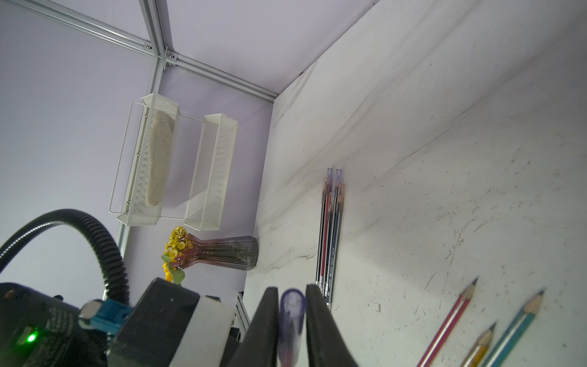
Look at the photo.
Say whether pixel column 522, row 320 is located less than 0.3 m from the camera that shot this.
yes
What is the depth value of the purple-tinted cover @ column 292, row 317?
Depth: 0.075 m.
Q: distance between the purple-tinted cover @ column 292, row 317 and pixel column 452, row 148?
Around 0.229 m.
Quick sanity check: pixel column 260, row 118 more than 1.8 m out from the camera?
no
